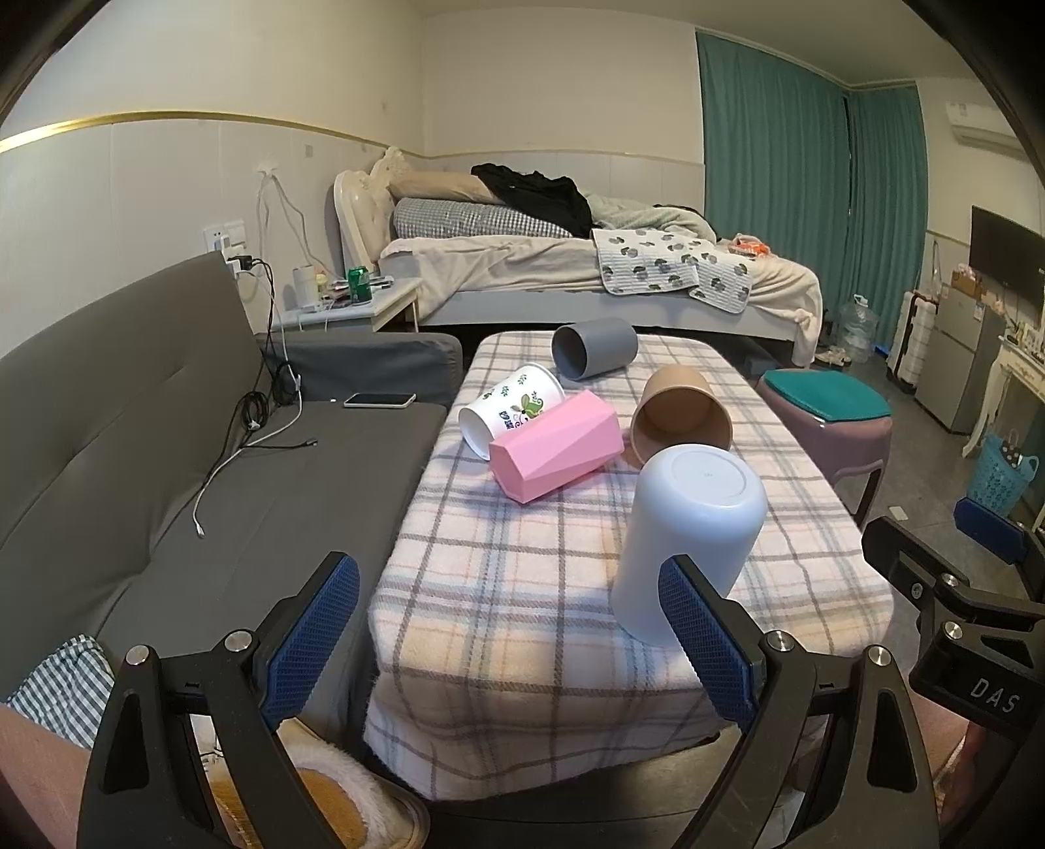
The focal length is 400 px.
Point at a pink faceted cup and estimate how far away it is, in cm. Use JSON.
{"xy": [575, 437], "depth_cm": 29.9}
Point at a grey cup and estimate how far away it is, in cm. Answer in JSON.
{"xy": [586, 349], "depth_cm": 45.9}
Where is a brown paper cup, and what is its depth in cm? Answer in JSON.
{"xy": [676, 411], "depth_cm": 37.1}
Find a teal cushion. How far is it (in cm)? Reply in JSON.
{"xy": [833, 396], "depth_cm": 54.8}
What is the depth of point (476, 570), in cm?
25.8
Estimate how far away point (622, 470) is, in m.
0.342
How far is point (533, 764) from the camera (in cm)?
22.1
